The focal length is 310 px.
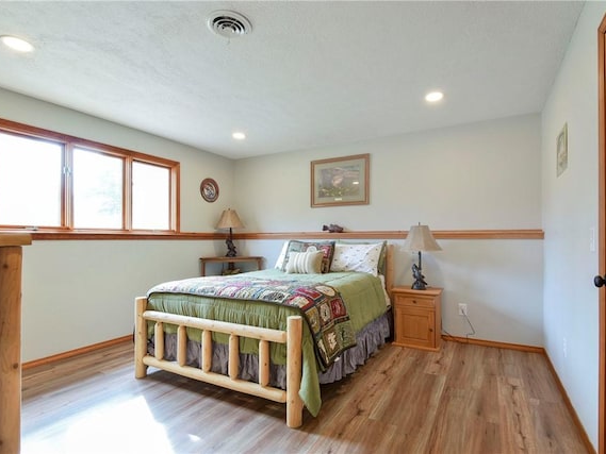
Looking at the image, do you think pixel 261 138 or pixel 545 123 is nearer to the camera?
pixel 545 123

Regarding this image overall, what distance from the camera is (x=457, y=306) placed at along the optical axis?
3215mm

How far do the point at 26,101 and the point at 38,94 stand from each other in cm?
15

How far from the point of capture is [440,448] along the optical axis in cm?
159

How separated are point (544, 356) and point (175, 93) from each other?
3.99m

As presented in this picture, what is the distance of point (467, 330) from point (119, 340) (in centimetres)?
366

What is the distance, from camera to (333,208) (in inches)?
159

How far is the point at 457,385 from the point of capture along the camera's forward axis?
7.35 ft

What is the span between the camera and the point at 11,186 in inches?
107

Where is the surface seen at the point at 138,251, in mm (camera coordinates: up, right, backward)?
(-271, -1826, -3535)

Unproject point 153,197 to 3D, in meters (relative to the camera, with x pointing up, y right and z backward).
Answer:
(0.37, -1.81, -3.85)

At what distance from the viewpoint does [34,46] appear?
2025 millimetres

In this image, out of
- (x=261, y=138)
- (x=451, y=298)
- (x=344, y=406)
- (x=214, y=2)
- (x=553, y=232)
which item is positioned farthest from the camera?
(x=261, y=138)

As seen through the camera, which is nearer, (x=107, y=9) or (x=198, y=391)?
(x=107, y=9)

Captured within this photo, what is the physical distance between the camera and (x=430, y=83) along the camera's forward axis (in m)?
2.40

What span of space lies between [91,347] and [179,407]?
1636mm

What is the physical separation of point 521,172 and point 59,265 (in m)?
4.48

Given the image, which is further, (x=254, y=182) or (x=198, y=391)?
(x=254, y=182)

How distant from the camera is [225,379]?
2.11 metres

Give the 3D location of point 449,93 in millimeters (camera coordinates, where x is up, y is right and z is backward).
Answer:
(1142, 1252, -2567)

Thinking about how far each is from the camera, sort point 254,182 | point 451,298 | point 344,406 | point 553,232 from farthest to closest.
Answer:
point 254,182
point 451,298
point 553,232
point 344,406

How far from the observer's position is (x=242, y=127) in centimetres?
344

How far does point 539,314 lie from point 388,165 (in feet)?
7.13
